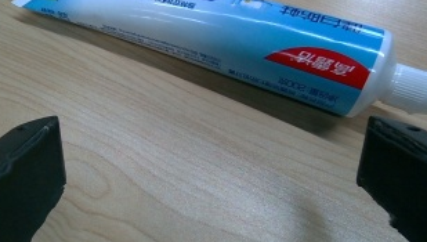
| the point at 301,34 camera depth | 12.1 centimetres |
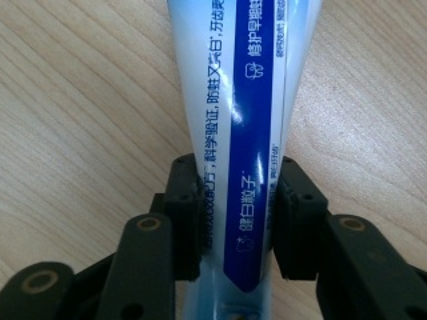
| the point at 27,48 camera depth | 11.8 centimetres |
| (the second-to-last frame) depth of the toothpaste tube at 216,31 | 12.9 centimetres |
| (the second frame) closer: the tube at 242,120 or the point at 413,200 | The tube at 242,120 |
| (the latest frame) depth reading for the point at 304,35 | 8.2 centimetres |
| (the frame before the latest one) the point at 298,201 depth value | 12.2 centimetres |
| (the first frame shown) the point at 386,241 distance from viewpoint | 11.7 centimetres |
